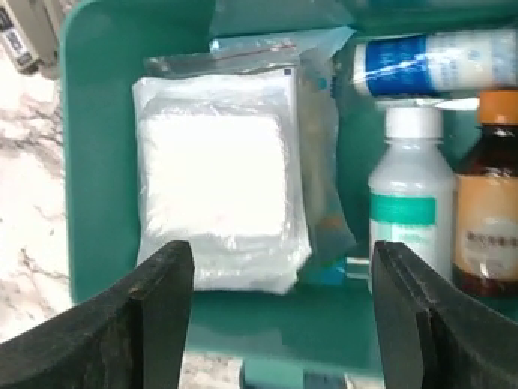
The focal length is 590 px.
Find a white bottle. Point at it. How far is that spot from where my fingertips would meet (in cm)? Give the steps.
Where the fingertips would meet: at (281, 252), depth ≈ 14.9 cm
White bottle: at (415, 180), depth ≈ 29.3 cm
Forward = object depth - fingertip depth = 29.3 - 14.9 = 14.4 cm
Right of the fingertips ≈ 5.9 cm
Down from the fingertips ≈ -1.8 cm
Distance = sqrt(forward^2 + right^2 + down^2) = sqrt(14.4^2 + 5.9^2 + (-1.8)^2) = 15.7 cm
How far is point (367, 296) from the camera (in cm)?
33.0
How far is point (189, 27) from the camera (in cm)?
30.7
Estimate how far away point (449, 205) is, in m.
0.295
